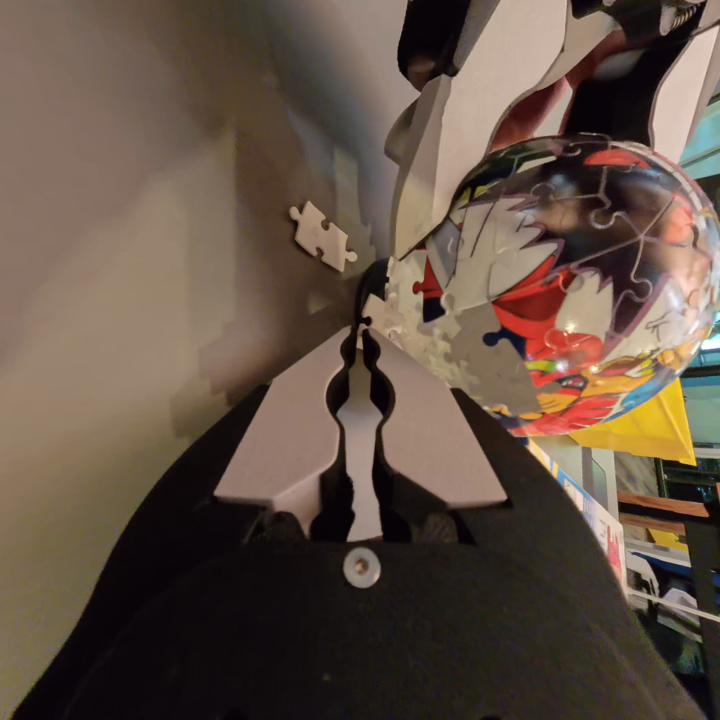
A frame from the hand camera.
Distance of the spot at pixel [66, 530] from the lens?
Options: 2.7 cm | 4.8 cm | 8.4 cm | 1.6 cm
8.4 cm
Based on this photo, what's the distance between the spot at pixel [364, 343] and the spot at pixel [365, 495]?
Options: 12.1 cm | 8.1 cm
8.1 cm
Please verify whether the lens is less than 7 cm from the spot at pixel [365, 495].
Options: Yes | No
No
